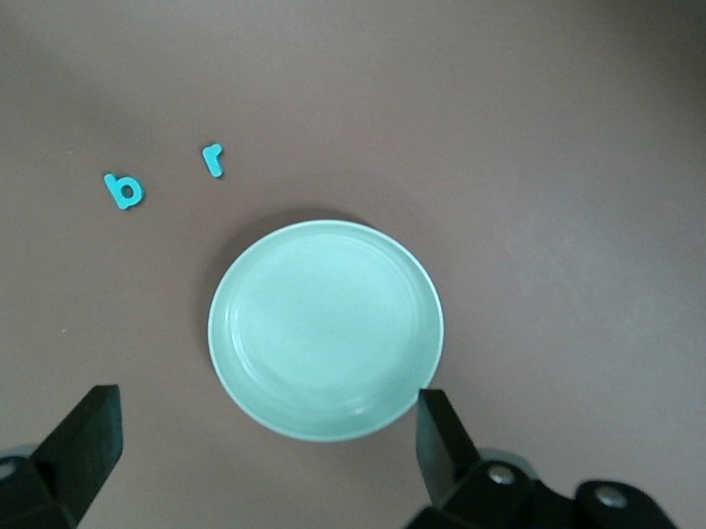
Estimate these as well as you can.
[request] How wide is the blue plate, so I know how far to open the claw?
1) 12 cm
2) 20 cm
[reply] 2) 20 cm
